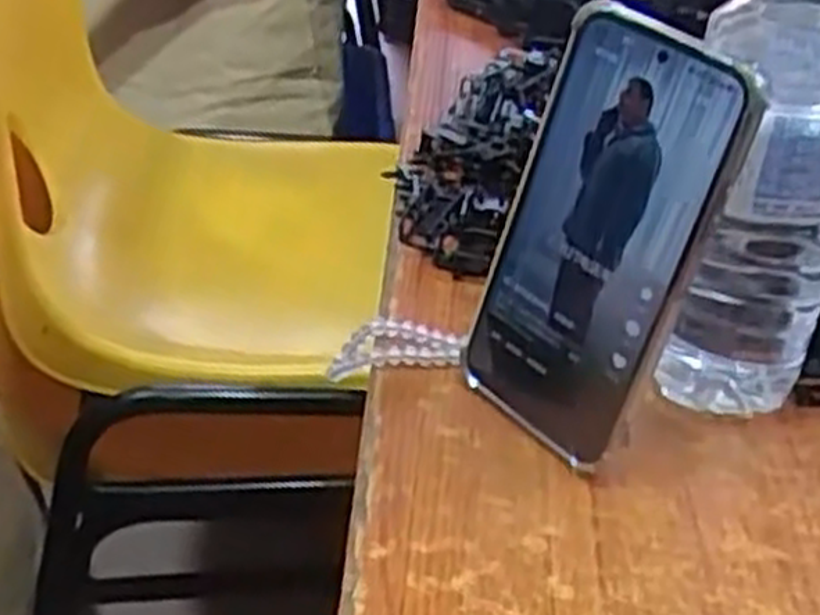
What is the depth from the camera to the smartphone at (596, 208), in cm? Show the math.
Edges: (685, 32), (512, 419)
Actual size across the line of sight ≈ 16.5 cm
Size in pixels = √((685 - 512)² + (419 - 32)²) = 424 px
Focal length ≈ 1080 px
Depth = focal length × actual size / size in pixels = 1080 × 16.5 / 424 = 42.0 cm
